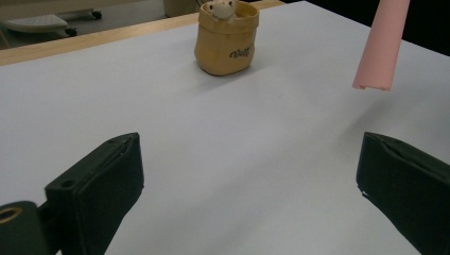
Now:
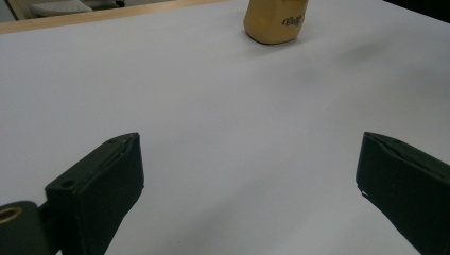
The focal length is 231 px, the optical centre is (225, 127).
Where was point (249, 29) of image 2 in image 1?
[200, 61]
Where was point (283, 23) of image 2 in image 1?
[231, 56]
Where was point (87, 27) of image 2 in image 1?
[31, 66]
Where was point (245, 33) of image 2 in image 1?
[197, 64]
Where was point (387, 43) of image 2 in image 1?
[341, 65]
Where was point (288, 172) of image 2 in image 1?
[216, 231]
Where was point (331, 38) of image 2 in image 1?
[285, 64]
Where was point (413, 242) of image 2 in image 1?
on the gripper
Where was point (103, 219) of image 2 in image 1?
on the gripper
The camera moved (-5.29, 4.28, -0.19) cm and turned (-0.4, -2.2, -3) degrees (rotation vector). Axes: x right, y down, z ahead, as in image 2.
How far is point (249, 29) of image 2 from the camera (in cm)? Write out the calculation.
Match in image 1: (200, 61)
Lens distortion: small
Corrected for the turn = (200, 61) rotated by (0.4, 2.2, 3) degrees = (212, 58)
Parallax in x = 212 - 249 = -37 px
Pixels from centre = 212 - 225 = -13 px
Depth = (focal length * move right - pixels from centre * move ahead) / parallax = (231 * (-5.29) - (-13) * (-0.19)) / (-37) = (-1221.99 - 2.47) / (-37) = -1224.46 / (-37) = 33.1 cm
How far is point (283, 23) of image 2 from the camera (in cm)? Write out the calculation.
Match in image 1: (231, 56)
Lens distortion: small
Corrected for the turn = (231, 56) rotated by (0.4, 2.2, 3) degrees = (244, 55)
Parallax in x = 244 - 283 = -39 px
Pixels from centre = 244 - 225 = 19 px
Depth = (focal length * move right - pixels from centre * move ahead) / parallax = (231 * (-5.29) - 19 * (-0.19)) / (-39) = (-1221.99 - (-3.61)) / (-39) = -1218.38 / (-39) = 31.2 cm
